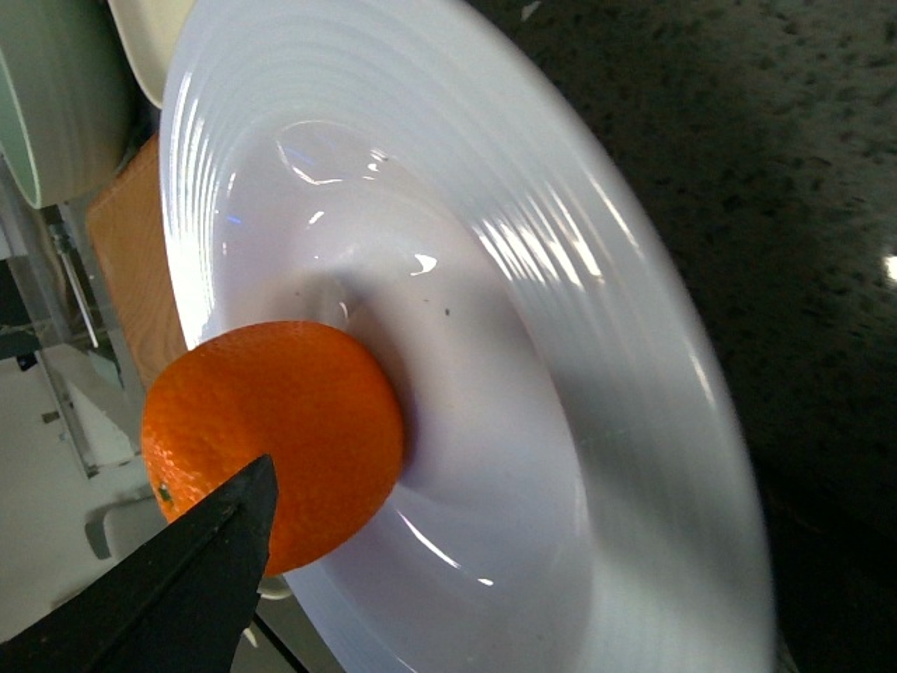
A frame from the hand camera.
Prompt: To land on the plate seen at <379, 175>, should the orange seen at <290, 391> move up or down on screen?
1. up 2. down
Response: 1. up

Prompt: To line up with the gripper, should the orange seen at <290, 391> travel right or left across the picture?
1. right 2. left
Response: 1. right

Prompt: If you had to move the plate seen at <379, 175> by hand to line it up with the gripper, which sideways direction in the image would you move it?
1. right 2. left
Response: 1. right

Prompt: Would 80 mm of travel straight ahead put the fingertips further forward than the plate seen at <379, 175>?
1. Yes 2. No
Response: 1. Yes

